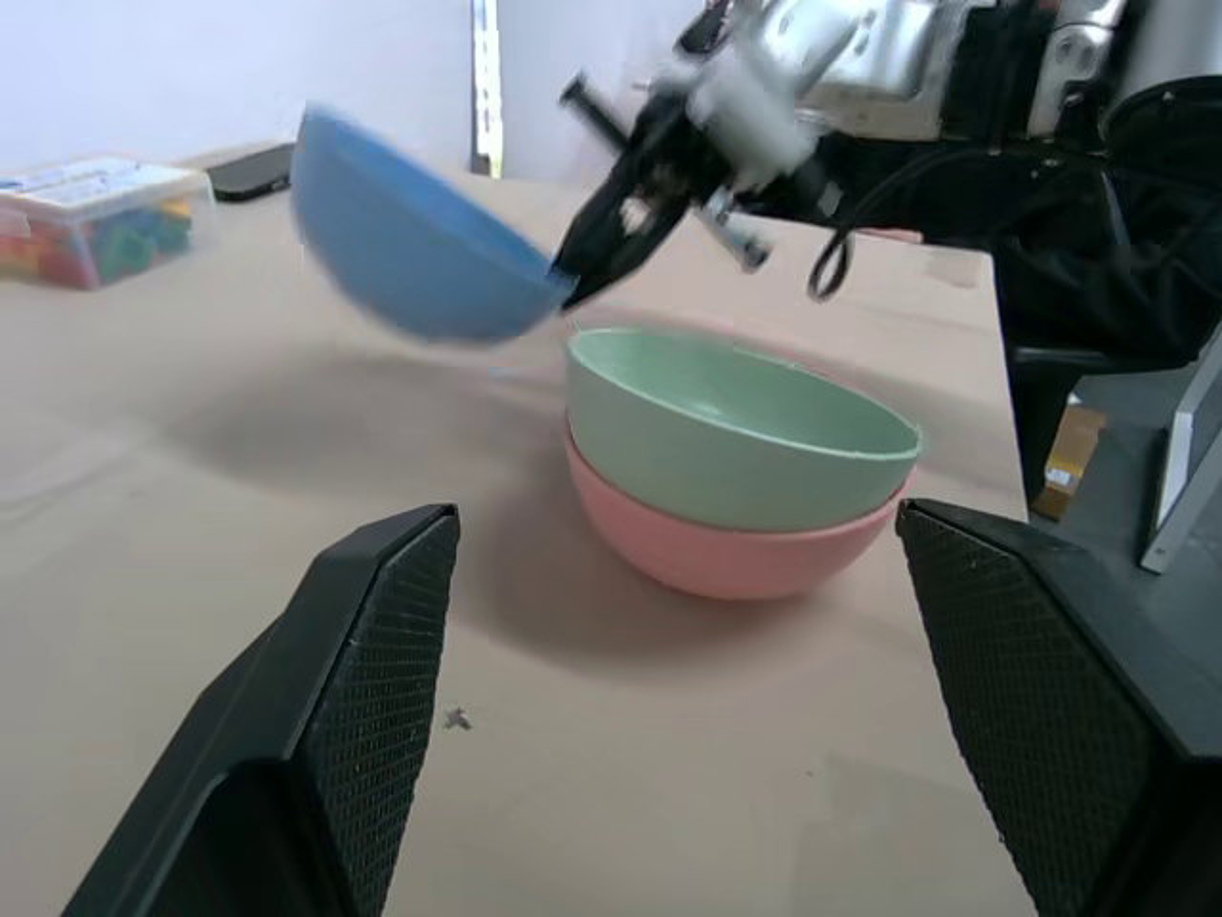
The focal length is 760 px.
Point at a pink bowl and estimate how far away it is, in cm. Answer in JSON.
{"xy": [625, 524], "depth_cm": 26.9}
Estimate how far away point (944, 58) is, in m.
0.33
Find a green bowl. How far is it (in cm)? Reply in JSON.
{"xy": [722, 434], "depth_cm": 23.5}
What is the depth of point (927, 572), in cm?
9.6
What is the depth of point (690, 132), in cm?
32.2
